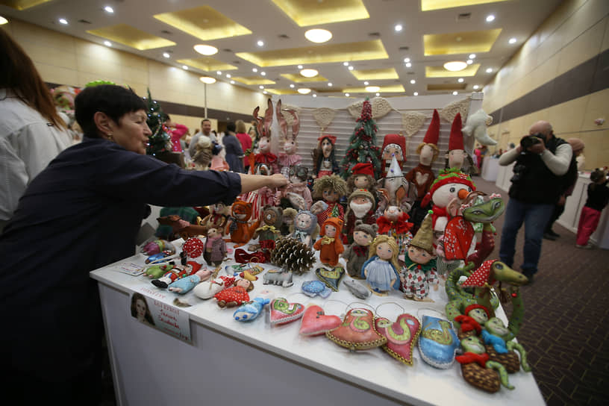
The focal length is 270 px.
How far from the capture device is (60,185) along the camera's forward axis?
3.76 ft

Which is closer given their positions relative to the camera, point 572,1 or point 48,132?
point 48,132

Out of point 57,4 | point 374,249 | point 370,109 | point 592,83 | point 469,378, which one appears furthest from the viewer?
point 57,4

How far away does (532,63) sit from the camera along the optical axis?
7.39 metres

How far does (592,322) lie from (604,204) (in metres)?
2.79

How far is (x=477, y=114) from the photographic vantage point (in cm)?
197

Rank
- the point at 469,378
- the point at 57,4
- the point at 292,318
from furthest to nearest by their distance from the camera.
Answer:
the point at 57,4, the point at 292,318, the point at 469,378

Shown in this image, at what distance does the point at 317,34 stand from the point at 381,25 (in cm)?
142

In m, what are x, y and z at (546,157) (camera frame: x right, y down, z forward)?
(2.18, -0.41, 2.44)

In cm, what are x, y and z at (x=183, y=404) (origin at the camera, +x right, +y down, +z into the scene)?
(-59, 97, 131)

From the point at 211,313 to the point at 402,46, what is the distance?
26.7 ft

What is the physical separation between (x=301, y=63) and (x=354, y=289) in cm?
978

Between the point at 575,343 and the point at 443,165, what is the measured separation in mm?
1782

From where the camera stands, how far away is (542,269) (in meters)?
3.46

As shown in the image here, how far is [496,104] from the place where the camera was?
35.5 ft

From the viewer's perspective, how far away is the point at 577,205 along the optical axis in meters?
5.01

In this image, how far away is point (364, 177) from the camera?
2.14 metres

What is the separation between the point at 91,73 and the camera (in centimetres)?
880

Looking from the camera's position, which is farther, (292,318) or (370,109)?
(370,109)

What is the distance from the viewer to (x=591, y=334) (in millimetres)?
2297

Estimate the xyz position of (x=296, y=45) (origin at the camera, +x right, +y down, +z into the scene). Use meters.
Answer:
(-0.22, -4.43, 7.57)

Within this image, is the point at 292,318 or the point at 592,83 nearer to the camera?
the point at 292,318

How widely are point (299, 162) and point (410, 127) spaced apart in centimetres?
103
